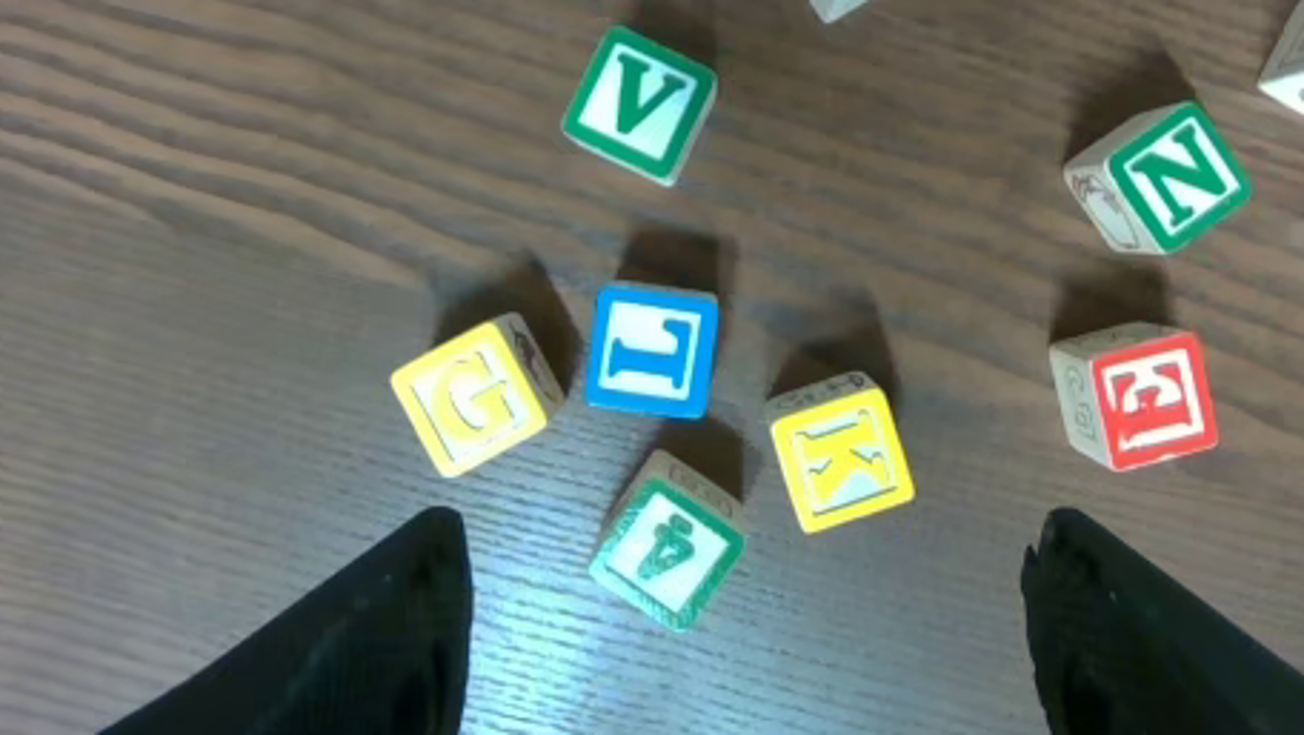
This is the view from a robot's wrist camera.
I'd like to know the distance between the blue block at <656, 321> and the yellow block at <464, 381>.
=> 5.0 cm
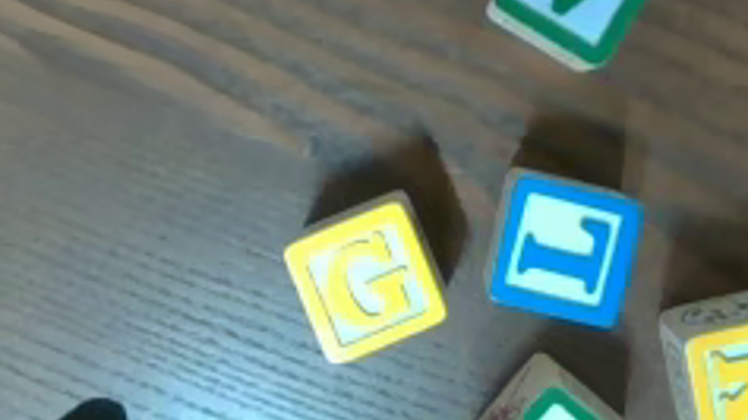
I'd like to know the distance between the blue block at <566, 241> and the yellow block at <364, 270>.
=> 4.7 cm
